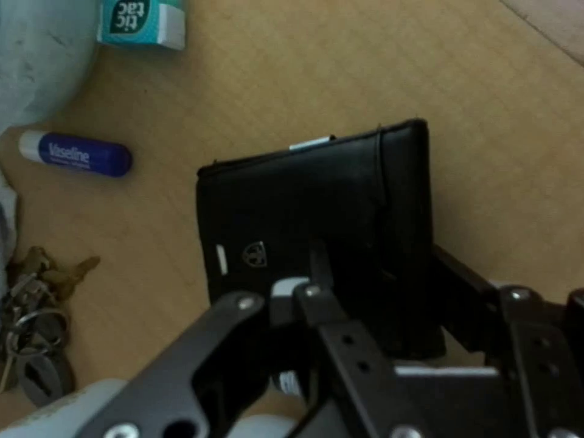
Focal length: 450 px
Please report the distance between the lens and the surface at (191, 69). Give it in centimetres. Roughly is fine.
The depth is 22 centimetres.
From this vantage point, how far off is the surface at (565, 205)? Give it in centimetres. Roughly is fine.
I'd estimate 17 centimetres.
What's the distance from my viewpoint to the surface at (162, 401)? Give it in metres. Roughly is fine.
About 0.08 metres.
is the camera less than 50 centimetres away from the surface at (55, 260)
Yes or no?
yes
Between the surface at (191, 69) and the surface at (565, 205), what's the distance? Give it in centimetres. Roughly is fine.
Just about 18 centimetres.
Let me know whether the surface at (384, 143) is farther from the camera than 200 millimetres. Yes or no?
no
